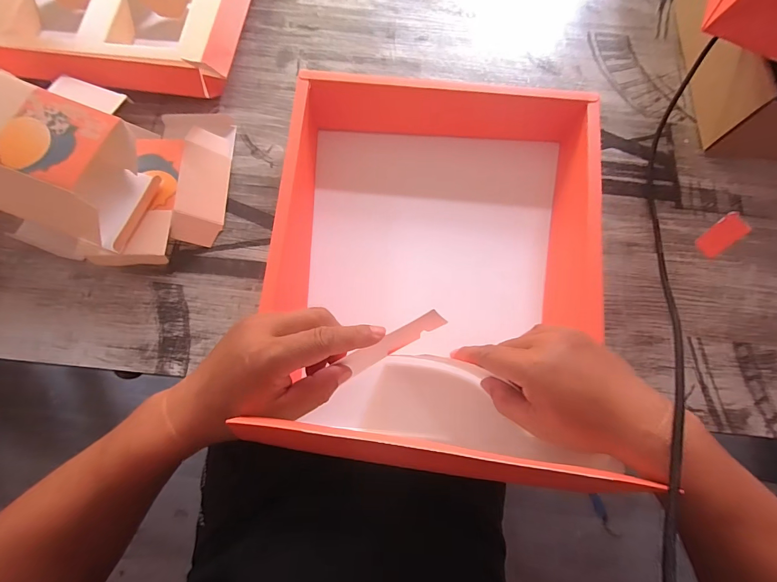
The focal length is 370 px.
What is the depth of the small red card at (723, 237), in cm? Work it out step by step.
Opposite edges: (699, 251), (744, 219)
Actual size ≈ 6.2 cm
Apparent size = √((744 - 699)² + (251 - 219)²) = 55 px
Distance = focal length · actual size / apparent size = 370 · 6.2 / 55 = 41.7 cm
